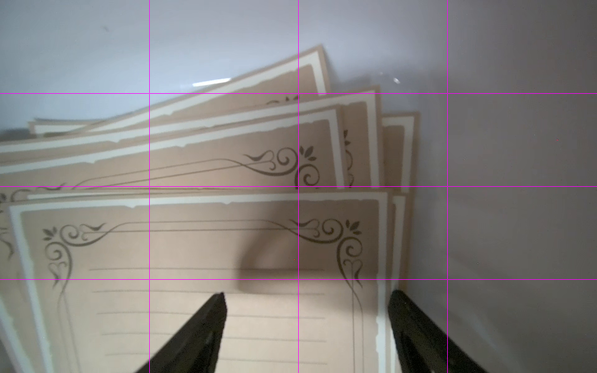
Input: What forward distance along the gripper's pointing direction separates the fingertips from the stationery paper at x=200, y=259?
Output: 0.014 m
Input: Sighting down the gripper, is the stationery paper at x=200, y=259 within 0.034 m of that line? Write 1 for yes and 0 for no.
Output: 0
